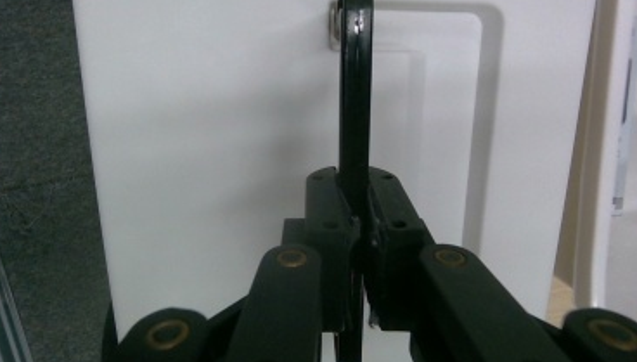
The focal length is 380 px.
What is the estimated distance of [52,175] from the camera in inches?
35.68

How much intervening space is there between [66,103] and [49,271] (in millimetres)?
436

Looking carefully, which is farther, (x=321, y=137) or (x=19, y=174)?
(x=19, y=174)

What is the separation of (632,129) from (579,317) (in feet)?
1.088

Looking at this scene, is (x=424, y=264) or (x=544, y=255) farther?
(x=544, y=255)

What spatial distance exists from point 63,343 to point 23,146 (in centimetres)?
53.9

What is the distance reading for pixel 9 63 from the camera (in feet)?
2.757

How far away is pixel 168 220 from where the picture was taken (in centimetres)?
19.0

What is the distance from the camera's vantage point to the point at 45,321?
98.6 cm

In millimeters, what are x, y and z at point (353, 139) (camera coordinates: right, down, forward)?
(9, -10, 92)

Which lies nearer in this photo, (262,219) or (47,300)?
(262,219)

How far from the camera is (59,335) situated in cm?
100.0

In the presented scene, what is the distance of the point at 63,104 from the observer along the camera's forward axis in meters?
0.875

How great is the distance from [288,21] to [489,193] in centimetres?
13.7

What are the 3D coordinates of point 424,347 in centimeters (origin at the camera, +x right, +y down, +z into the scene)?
(2.1, 3.2, 7.4)

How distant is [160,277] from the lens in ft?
0.646

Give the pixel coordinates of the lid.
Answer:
[208, 141]

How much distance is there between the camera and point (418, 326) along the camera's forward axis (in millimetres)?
78

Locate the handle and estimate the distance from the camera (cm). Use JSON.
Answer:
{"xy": [357, 80], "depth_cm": 8.9}
